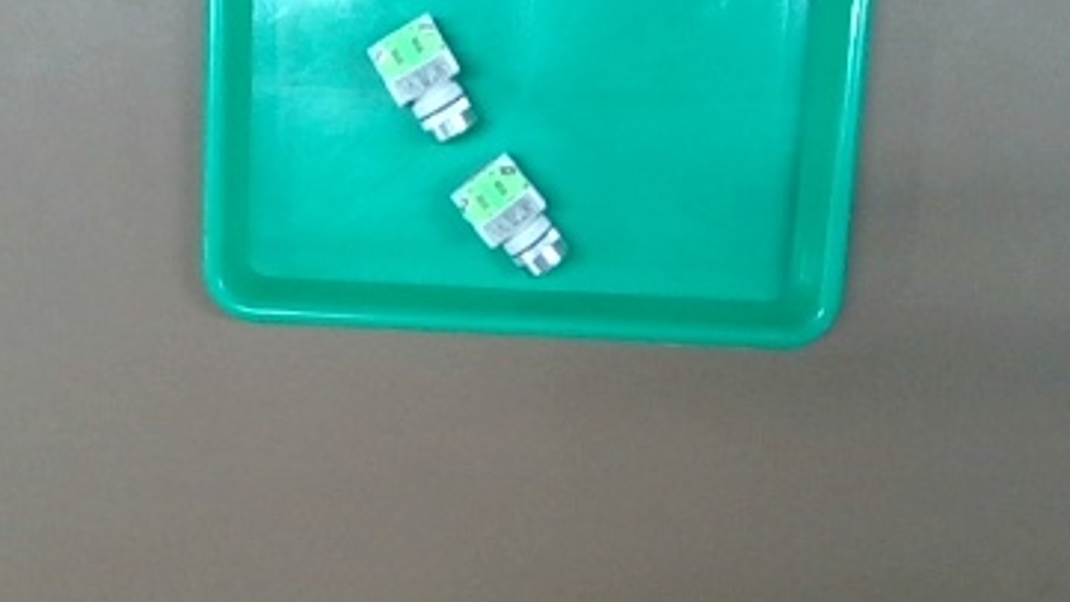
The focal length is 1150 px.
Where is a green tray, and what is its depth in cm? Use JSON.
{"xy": [647, 7], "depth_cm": 60.4}
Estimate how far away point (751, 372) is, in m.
0.633
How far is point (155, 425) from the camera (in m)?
0.660
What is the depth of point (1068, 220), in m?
0.609
